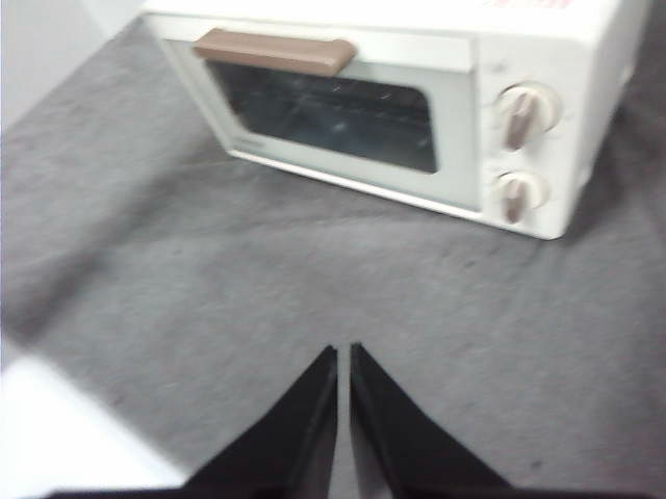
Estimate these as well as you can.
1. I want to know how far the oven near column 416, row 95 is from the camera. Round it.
The depth of the oven near column 416, row 95 is 0.33 m.
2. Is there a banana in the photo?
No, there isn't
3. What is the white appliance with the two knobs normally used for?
Toasting or heating food
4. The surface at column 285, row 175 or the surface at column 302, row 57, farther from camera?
From the camera's viewpoint, the farther of the surface at column 285, row 175 and the surface at column 302, row 57 is the surface at column 285, row 175.
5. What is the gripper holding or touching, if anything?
Nothing that can be seen
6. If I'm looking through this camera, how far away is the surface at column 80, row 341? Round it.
The z-distance from the camera to the surface at column 80, row 341 is 0.48 m.
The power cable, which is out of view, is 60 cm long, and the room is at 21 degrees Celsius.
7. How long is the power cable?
The power cable is 60 cm long.
